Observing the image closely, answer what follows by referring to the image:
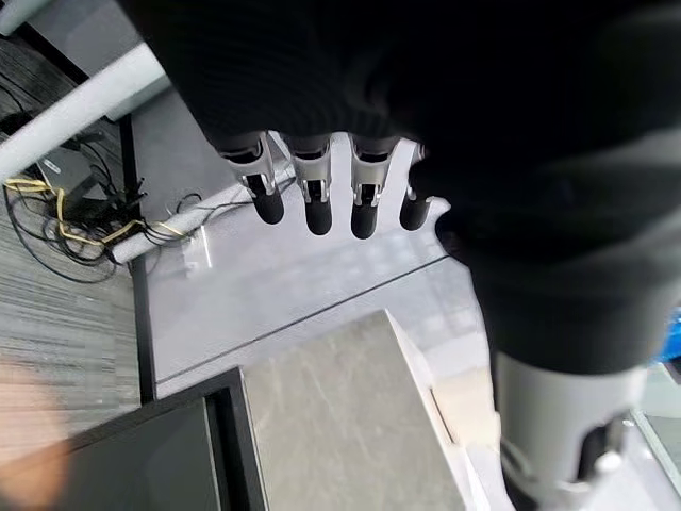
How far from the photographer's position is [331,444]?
1.001ft

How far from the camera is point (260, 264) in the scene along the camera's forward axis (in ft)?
2.981

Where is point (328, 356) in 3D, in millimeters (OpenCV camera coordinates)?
(-20, 81, 331)

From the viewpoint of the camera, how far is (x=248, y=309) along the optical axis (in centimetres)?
87.6

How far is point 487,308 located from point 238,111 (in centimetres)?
6.6

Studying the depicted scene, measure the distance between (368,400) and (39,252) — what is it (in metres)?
0.906

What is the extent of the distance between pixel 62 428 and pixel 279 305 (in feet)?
1.662

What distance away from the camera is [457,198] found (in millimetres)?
63

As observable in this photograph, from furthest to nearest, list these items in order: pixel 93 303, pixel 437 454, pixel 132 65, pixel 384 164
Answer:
pixel 93 303 > pixel 132 65 > pixel 437 454 > pixel 384 164

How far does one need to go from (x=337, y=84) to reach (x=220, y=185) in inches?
41.08

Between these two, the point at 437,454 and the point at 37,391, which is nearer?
the point at 437,454

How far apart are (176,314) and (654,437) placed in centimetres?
109.6

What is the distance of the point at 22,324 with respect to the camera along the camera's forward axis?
695mm

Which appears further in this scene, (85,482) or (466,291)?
(466,291)

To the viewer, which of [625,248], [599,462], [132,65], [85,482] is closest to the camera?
[625,248]

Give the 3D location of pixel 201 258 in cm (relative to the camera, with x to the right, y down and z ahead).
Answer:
(-42.2, -4.8, 95.6)

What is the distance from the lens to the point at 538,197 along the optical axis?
5.2 cm

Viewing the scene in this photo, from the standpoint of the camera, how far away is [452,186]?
0.061 meters

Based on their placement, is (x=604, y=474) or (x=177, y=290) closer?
(x=604, y=474)

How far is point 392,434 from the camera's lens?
29.6 cm

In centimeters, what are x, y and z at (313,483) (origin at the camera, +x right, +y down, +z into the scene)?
(-3.2, 18.7, 29.9)

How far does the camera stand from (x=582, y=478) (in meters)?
0.082

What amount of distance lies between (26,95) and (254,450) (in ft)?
3.811
